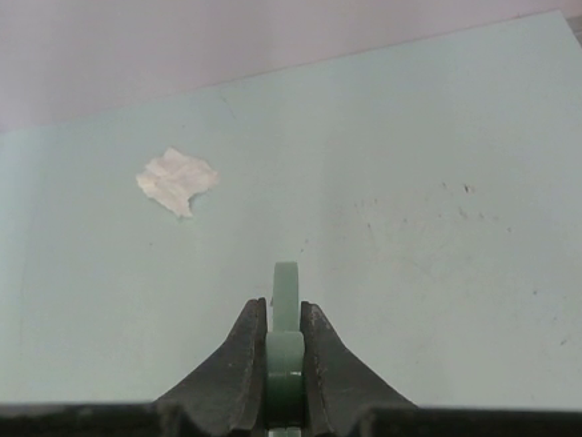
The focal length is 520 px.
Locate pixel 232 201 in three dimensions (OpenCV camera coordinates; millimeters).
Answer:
(-65, -18, 579)

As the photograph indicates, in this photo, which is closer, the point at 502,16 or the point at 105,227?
the point at 105,227

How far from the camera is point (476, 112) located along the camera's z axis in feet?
1.903

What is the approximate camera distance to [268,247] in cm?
53.7

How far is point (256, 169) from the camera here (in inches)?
23.52

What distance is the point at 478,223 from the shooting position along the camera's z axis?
502 millimetres

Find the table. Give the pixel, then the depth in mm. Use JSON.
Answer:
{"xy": [458, 197], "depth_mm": 523}

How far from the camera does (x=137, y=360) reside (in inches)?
19.51

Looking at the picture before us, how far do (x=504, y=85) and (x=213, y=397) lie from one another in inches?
23.56

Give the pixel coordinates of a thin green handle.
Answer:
[284,284]

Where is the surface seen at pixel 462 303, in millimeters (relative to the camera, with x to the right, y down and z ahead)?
(153, 76, 461)

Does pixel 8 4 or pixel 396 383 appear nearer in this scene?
pixel 396 383

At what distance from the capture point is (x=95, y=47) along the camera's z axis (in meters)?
0.636

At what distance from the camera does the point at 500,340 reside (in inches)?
17.15

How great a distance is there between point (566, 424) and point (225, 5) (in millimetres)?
635

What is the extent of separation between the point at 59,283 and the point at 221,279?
190 mm

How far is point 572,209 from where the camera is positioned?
0.491 meters

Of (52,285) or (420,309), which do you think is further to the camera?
(52,285)

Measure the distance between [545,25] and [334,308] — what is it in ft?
1.425
